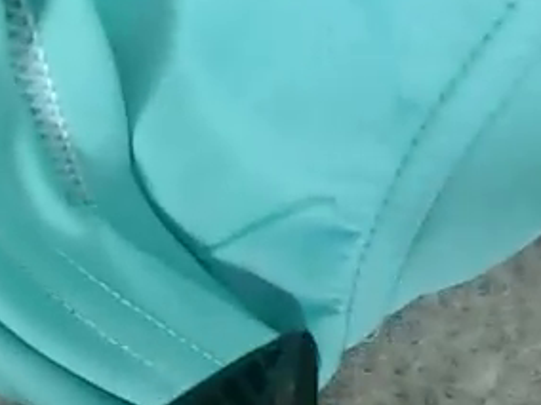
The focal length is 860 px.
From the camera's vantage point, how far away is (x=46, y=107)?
167 mm

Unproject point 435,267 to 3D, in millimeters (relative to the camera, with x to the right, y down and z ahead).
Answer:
(33, 13, 171)

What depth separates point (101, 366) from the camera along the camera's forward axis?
177 mm

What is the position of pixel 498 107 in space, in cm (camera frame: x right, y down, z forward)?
(4.2, -1.8, 15.8)

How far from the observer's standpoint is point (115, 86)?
6.47 inches

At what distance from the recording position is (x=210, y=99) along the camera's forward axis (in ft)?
0.539

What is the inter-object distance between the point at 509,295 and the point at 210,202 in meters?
0.064

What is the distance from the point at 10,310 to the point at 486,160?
9.7 cm

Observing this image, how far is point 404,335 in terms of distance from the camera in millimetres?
181

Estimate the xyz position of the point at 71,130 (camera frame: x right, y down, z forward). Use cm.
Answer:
(-3.7, -1.4, 16.9)

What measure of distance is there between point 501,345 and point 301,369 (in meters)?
0.069

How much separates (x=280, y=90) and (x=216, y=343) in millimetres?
53

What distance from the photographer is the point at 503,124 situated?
0.160 metres

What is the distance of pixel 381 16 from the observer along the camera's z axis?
0.155m

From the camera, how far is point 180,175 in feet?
0.557

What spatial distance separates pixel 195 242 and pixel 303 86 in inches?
1.54

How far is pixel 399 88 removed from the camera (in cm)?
16.0
